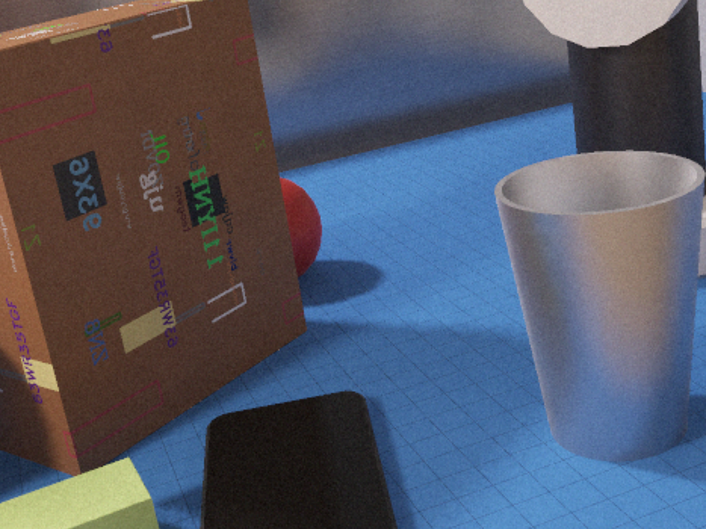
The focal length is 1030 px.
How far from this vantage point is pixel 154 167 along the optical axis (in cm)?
48.8

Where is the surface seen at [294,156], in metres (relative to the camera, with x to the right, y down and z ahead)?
(-0.056, -0.104, 0.987)

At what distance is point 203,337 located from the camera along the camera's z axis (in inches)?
20.67

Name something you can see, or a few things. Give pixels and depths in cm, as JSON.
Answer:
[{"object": "cup", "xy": [608, 293], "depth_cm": 38.7}, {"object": "box", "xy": [105, 216], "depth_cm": 46.8}, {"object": "phone", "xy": [295, 523], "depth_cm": 40.2}]

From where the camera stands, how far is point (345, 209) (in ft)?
2.609

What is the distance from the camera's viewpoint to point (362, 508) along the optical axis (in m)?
0.405

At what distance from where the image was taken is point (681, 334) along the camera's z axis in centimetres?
40.4

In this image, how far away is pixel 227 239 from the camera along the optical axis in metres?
0.531

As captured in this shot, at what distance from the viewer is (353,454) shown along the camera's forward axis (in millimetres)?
443

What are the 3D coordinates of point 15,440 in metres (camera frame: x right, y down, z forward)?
(-0.160, 0.083, 0.499)

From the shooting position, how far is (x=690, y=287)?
39.9cm
